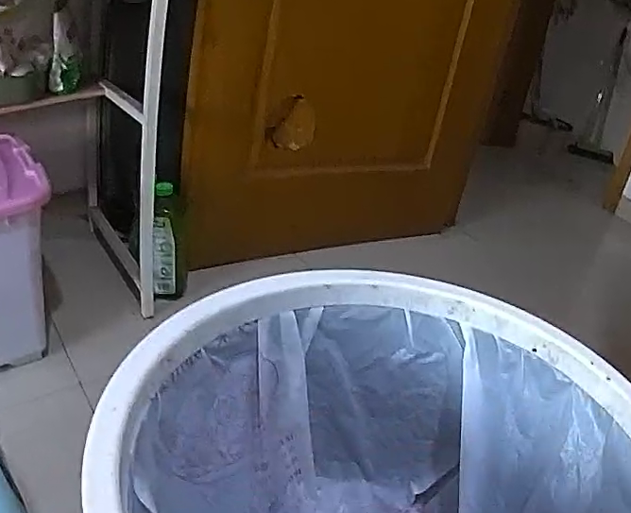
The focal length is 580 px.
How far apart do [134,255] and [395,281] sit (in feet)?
3.125

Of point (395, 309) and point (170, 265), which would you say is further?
point (170, 265)

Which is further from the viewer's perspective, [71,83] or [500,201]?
[500,201]

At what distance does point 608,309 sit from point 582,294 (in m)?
0.090

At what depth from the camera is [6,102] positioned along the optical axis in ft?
3.220

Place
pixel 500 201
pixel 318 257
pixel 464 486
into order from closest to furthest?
pixel 464 486 → pixel 318 257 → pixel 500 201

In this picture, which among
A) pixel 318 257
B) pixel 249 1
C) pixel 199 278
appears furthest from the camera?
pixel 318 257

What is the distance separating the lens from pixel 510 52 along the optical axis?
2.626 metres

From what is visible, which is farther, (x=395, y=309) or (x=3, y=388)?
(x=3, y=388)

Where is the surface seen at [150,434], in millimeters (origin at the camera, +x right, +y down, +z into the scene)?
(-63, 65, 207)

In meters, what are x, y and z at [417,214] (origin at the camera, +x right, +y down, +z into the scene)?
(0.273, -0.119, 1.576)

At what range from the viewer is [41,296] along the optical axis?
894mm

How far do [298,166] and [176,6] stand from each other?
450 millimetres

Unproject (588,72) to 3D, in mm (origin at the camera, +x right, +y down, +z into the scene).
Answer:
(1586, -1207, 3130)

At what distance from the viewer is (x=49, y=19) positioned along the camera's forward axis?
0.980 m

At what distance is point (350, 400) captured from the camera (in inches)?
12.33

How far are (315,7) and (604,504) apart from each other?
3.585 ft

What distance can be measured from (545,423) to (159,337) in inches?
7.58

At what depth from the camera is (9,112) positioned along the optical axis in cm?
108.6

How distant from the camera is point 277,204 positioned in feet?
4.267

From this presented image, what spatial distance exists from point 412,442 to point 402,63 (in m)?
1.137

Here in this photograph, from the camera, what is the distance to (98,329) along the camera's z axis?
1054mm

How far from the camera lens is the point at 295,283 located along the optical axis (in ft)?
0.916
